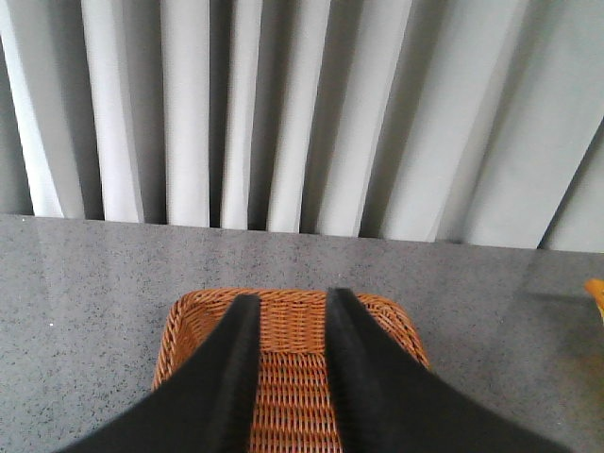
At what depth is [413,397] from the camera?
0.220 ft

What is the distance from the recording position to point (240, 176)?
0.657 metres

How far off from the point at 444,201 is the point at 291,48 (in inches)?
12.45

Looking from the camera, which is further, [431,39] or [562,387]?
[431,39]

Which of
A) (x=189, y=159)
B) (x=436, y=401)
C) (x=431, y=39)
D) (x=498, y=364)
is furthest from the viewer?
(x=189, y=159)

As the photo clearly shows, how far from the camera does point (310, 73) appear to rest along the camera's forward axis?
0.584 m

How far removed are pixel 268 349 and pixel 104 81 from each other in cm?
37.5

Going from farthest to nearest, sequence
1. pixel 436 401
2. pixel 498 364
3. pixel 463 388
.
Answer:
pixel 498 364
pixel 463 388
pixel 436 401

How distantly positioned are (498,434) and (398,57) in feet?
1.862

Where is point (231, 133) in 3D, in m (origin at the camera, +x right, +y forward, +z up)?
(-0.096, 0.624, 0.097)

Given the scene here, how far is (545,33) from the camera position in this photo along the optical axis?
0.585 metres

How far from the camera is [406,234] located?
28.83 inches

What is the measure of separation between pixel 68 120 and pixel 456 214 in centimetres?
58.2

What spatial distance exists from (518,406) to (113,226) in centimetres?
56.1

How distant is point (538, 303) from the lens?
2.125 ft

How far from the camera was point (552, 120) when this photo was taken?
0.632 meters

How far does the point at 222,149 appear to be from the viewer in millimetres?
659

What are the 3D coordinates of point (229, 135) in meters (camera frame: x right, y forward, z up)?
(-0.098, 0.626, 0.095)

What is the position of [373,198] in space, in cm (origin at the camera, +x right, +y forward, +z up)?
(11.1, 72.2, 1.1)

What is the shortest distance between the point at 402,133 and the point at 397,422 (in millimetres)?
620

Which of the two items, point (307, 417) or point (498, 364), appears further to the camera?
point (498, 364)

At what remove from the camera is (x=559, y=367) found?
21.76 inches

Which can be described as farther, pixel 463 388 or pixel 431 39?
pixel 431 39
